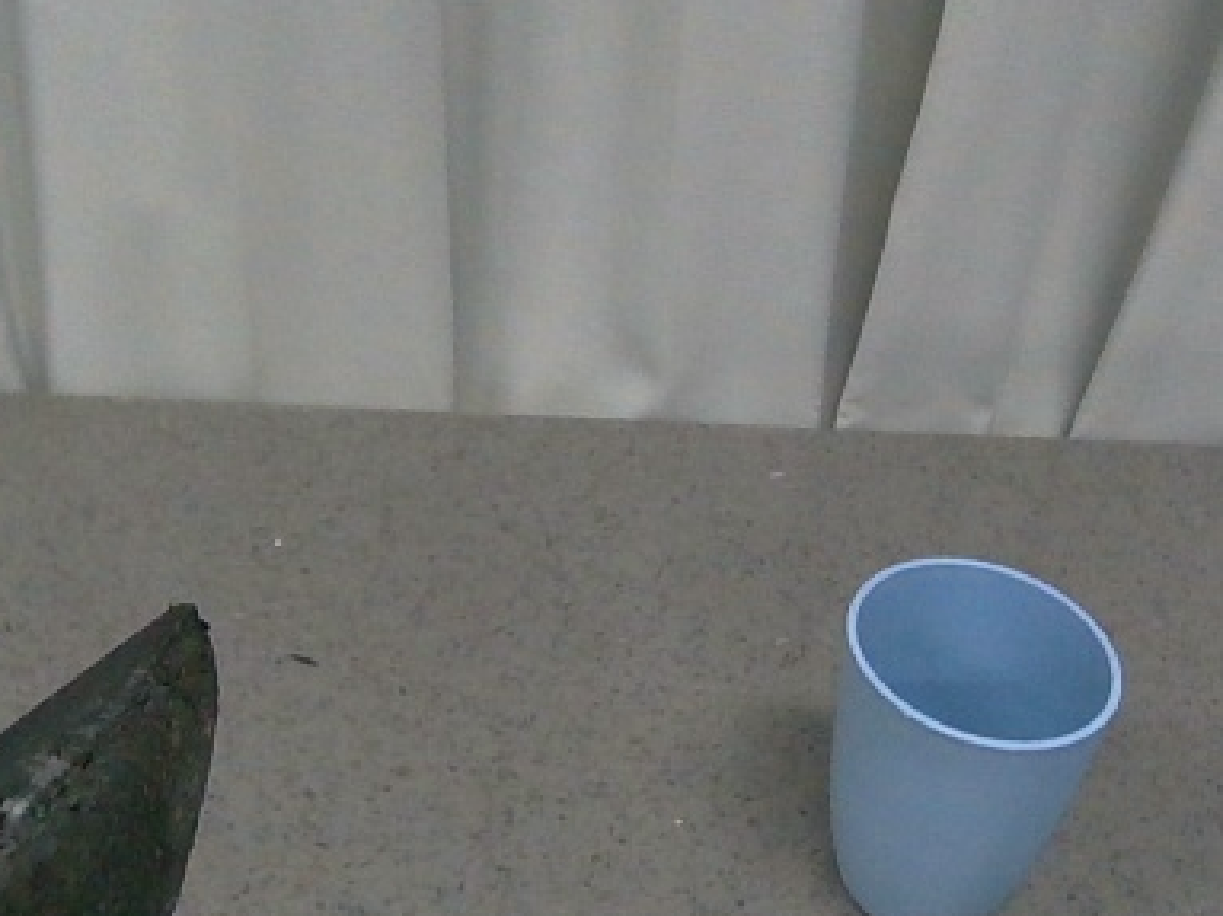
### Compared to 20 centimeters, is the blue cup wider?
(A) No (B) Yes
(A)

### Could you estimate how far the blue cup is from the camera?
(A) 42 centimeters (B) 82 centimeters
(A)

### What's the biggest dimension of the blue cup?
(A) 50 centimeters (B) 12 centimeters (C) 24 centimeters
(B)

